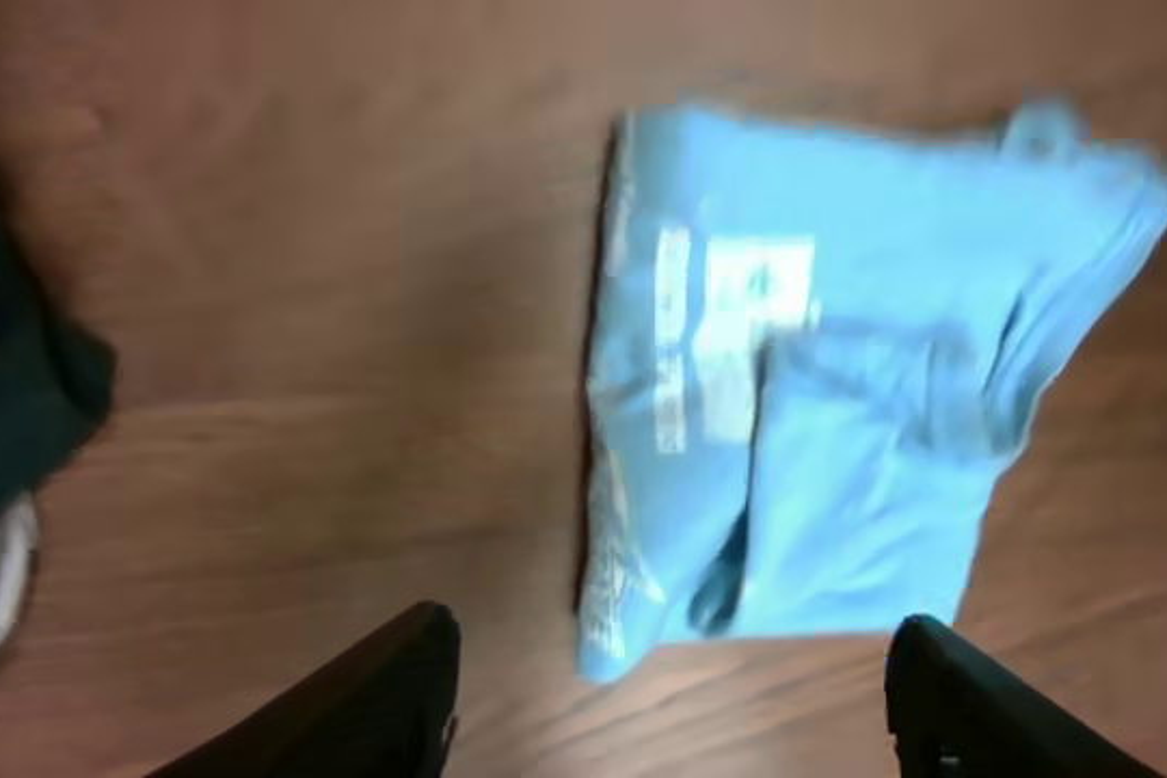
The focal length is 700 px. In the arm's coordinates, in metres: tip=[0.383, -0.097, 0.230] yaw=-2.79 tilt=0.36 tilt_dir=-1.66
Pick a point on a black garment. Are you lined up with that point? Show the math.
Black garment: at (50, 366)
Going straight down, the gripper lands at: (597, 406)
Offset right in the image ~ -0.207 m
Offset up in the image ~ 0.019 m
Image right, in the arm's axes = (cos(yaw), sin(yaw)) = (cos(-2.79), sin(-2.79)) = (-0.939, -0.344)
Image up, in the arm's axes = (-sin(yaw), cos(yaw)) = (0.344, -0.939)
Move = offset right * image right + offset up * image up = -0.207 * (-0.939, -0.344) + 0.019 * (0.344, -0.939) = (0.201, 0.053) m
Goal = tip + move = (0.383, -0.097) + (0.201, 0.053) = (0.584, -0.044) m
Distance to move = sqrt(0.201**2 + 0.053**2) = 0.208 m
Lined up (within 0.02 m)? 0.208 >= 0.02, so no
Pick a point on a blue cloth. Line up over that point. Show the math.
Blue cloth: at (861, 282)
Going straight down, the gripper lands at: (597, 406)
Offset right in the image ~ 0.116 m
Offset up in the image ~ 0.055 m
Image right, in the arm's axes = (cos(yaw), sin(yaw)) = (cos(-2.79), sin(-2.79)) = (-0.939, -0.344)
Image up, in the arm's axes = (-sin(yaw), cos(yaw)) = (0.344, -0.939)
Move = offset right * image right + offset up * image up = 0.116 * (-0.939, -0.344) + 0.055 * (0.344, -0.939) = (-0.090, -0.092) m
Goal = tip + move = (0.383, -0.097) + (-0.090, -0.092) = (0.293, -0.189) m
Distance to move = sqrt((-0.090)**2 + (-0.092)**2) = 0.129 m
Lined up before moving (within 0.02 m)? 0.129 >= 0.02, so no
